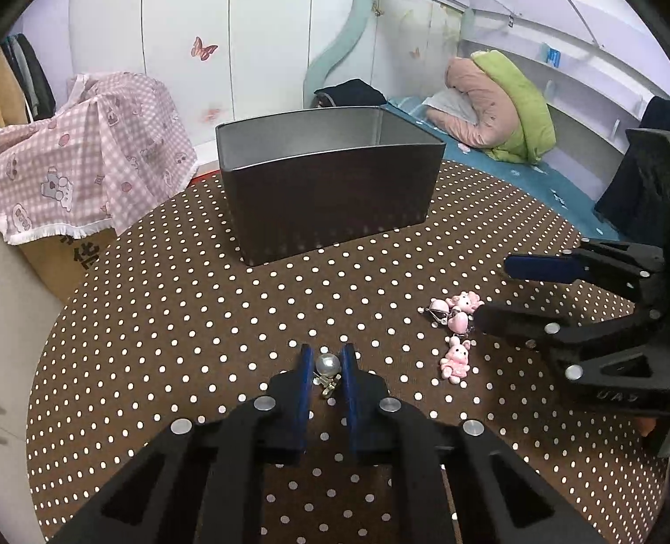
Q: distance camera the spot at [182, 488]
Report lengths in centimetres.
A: 4.2
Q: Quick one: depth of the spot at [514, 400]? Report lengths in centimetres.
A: 11.3
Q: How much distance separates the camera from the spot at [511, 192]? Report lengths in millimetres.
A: 268
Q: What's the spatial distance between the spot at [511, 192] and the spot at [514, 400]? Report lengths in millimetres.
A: 254
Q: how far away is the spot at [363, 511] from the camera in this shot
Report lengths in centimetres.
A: 8.1
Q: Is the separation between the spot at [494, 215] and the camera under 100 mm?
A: nope
